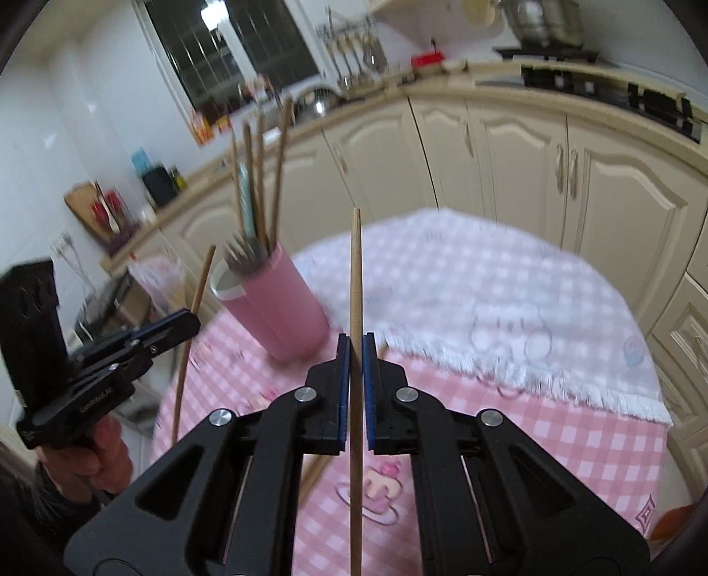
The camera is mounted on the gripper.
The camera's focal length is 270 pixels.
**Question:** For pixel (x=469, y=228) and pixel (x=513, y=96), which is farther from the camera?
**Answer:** Pixel (x=513, y=96).

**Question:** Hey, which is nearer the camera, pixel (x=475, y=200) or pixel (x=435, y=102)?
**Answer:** Pixel (x=435, y=102).

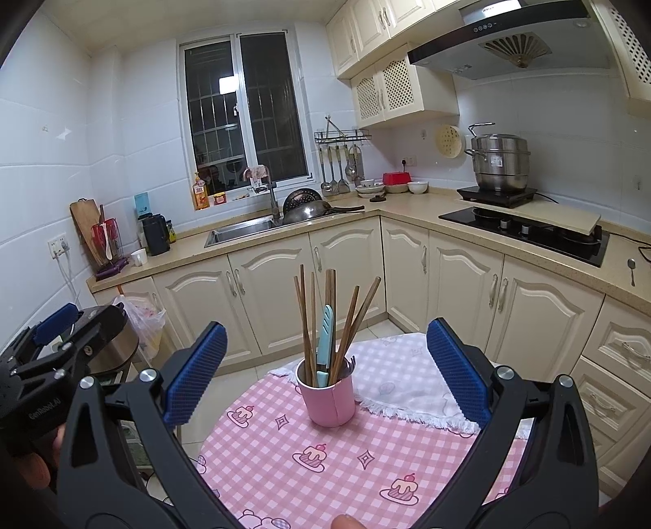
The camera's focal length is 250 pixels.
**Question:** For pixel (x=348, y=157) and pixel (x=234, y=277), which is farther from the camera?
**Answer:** Pixel (x=348, y=157).

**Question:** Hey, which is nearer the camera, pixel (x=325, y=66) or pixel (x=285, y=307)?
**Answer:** Pixel (x=285, y=307).

